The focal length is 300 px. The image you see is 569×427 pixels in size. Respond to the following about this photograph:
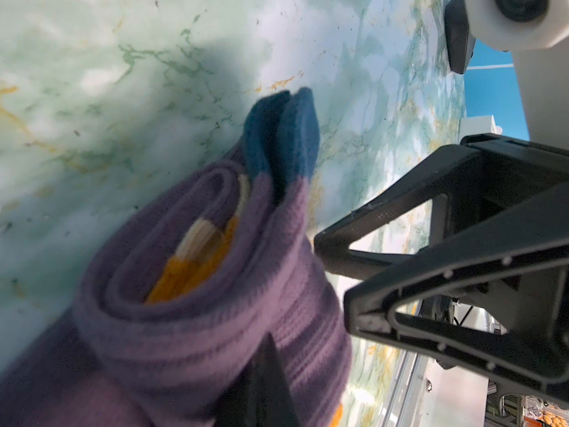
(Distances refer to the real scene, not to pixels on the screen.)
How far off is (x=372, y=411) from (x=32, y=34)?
27.2cm

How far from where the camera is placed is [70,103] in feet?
0.22

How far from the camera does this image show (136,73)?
7.9 centimetres

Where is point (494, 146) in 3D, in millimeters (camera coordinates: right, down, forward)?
(89, -28, 139)

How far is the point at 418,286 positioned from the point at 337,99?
0.11 m

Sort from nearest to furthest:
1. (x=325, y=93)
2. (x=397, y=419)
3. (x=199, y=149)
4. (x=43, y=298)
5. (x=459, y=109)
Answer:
(x=43, y=298)
(x=199, y=149)
(x=325, y=93)
(x=397, y=419)
(x=459, y=109)

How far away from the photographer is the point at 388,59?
0.24m

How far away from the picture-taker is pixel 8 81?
0.187ft

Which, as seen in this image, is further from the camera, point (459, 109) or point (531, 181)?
point (459, 109)

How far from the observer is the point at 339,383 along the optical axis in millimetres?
112

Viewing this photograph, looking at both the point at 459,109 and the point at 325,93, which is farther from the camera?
the point at 459,109

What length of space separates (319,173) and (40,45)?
128 millimetres

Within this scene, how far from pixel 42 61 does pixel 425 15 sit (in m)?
0.37

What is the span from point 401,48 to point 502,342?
226mm

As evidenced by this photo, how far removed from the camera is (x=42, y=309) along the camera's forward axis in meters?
0.07

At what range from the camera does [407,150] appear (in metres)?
0.28

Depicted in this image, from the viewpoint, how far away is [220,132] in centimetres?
10.7

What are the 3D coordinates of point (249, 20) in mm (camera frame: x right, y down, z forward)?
(-14, -72, 113)

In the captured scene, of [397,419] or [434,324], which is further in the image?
[397,419]

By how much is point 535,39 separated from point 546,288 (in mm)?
71

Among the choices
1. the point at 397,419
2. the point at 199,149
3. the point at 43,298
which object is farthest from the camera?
the point at 397,419

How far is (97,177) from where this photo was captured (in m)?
0.07

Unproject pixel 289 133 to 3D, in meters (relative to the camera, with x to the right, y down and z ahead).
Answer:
(0.001, -0.021, 0.083)
